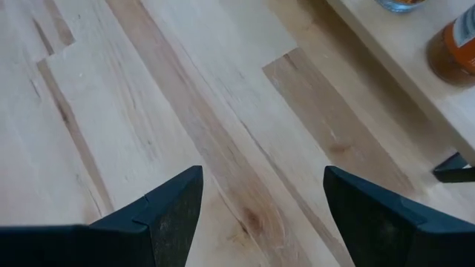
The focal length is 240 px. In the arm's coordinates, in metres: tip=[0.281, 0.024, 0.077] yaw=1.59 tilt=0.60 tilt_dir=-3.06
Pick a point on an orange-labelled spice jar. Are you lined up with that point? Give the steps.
Orange-labelled spice jar: at (450, 48)
Going straight down, the gripper lands at: (259, 183)
Error right in the image ≈ 0.121 m
Error up in the image ≈ 0.082 m
Image right, in the arm's axes = (cos(yaw), sin(yaw)) = (cos(1.59), sin(1.59)) = (-0.019, 1.000)
Image up, in the arm's axes = (-sin(yaw), cos(yaw)) = (-1.000, -0.019)
Move = error right × image right + error up × image up = 0.121 × (-0.019, 1.000) + 0.082 × (-1.000, -0.019) = (-0.084, 0.119) m
Goal = tip + move = (0.281, 0.024) + (-0.084, 0.119) = (0.197, 0.143) m
Length of the move = √((-0.084)² + 0.119²) = 0.146 m
Lined up (within 0.02 m)? 0.146 ≥ 0.02, so no
